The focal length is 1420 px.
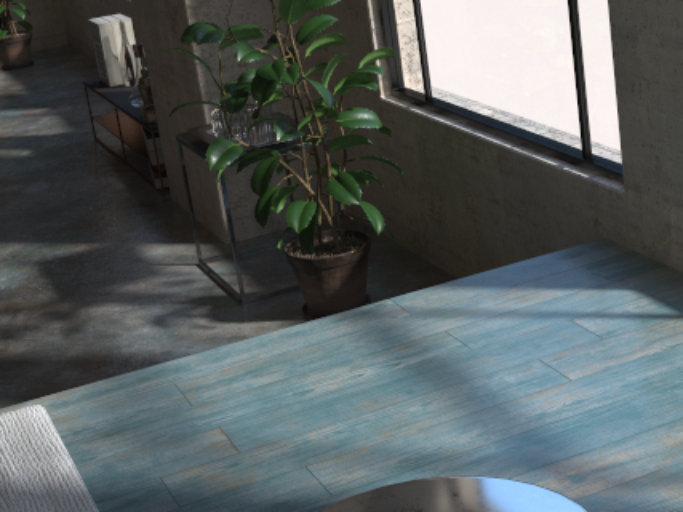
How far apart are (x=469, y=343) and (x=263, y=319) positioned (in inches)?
69.2

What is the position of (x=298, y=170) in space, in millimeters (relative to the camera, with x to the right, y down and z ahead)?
(-187, -375, 6209)

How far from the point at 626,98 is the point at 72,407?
66.9 inches

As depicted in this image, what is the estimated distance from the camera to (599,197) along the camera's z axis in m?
4.18

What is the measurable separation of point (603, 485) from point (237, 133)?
2839mm

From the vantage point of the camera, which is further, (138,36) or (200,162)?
(138,36)

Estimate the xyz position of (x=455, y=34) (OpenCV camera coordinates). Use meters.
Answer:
(0.40, -0.79, 5.00)

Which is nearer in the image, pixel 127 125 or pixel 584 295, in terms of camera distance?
pixel 584 295

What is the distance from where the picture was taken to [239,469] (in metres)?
3.14

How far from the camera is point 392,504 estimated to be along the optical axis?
1.91 meters

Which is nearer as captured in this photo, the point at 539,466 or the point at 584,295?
the point at 539,466

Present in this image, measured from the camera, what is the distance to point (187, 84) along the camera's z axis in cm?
611

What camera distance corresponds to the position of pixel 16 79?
35.3 feet

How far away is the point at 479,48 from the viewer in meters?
4.85

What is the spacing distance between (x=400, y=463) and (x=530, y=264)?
3.89 ft

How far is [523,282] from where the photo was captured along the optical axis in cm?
396

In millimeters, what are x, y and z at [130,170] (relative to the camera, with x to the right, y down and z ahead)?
(-1129, -461, 7641)

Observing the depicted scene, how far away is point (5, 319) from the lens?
18.6 ft

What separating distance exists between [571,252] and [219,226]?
7.87 feet

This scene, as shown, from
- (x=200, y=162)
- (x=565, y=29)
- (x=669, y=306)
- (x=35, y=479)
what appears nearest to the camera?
(x=35, y=479)

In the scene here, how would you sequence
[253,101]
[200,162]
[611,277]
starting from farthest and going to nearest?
[200,162], [253,101], [611,277]

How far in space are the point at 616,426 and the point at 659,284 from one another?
2.74ft

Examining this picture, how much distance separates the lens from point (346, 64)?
232 inches
